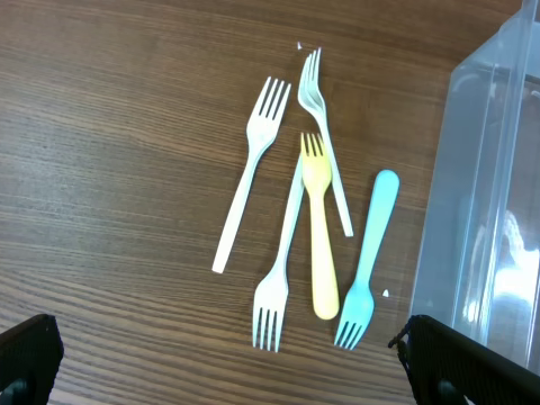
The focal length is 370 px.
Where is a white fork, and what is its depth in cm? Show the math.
Pixel: (266, 117)
Edge pixels: (215, 270), (278, 80)
Apparent size = sqrt((278 - 215)**2 + (270 - 80)**2) = 200 px
Actual size ~ 17.5 cm
Depth = focal length * actual size / apparent size = 370 * 17.5 / 200 = 32.4 cm
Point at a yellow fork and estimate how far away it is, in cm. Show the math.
Pixel: (316, 162)
Edge pixels: (313, 134), (328, 318)
Apparent size = sqrt((328 - 313)**2 + (318 - 134)**2) = 185 px
Actual size ~ 15.6 cm
Depth = focal length * actual size / apparent size = 370 * 15.6 / 185 = 31.2 cm
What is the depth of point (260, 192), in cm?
31.1
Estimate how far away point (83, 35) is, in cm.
31.8
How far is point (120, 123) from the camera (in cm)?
31.0
